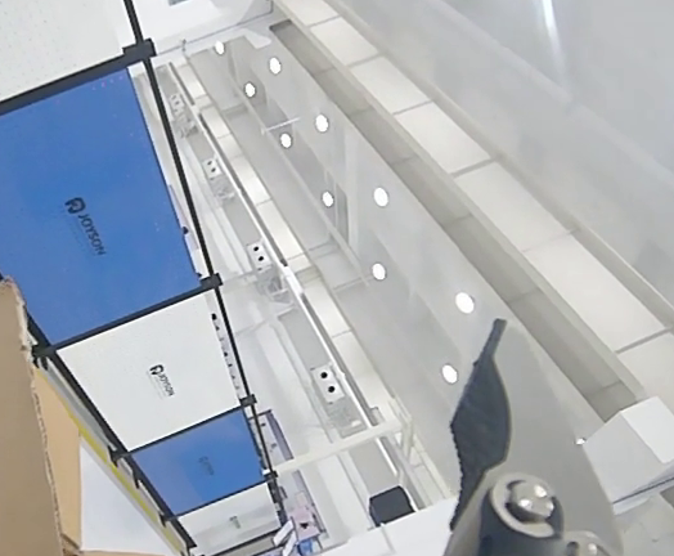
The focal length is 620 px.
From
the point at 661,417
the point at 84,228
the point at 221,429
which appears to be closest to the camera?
the point at 84,228

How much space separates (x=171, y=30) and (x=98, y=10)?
5275 millimetres

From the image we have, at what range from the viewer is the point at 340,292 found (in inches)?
313.14

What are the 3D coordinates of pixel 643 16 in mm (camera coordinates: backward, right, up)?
(-5214, 2273, 1976)

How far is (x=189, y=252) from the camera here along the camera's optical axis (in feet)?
10.487

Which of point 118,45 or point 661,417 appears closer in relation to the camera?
point 118,45

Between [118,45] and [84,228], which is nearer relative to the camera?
[118,45]

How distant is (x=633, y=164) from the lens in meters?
5.806

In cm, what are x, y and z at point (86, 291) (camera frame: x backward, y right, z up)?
(-304.9, -129.1, -6.8)

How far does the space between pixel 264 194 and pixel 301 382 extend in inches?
95.16

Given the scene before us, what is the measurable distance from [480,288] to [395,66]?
2.696m

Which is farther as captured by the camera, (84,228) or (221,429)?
(221,429)

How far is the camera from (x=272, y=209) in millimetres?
7882

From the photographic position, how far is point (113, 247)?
2.929 m

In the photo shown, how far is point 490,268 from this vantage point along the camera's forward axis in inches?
278.81

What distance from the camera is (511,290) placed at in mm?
6941

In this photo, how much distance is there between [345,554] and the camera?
622.8cm

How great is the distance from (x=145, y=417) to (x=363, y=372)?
3.913 m

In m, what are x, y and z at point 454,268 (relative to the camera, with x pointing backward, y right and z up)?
(-7.413, 1.278, 0.102)

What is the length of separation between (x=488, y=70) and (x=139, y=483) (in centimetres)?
509.8

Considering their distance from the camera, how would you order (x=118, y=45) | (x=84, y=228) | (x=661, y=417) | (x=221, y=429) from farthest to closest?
1. (x=661, y=417)
2. (x=221, y=429)
3. (x=84, y=228)
4. (x=118, y=45)

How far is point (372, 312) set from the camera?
7961 millimetres

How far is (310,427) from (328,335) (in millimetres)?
1168
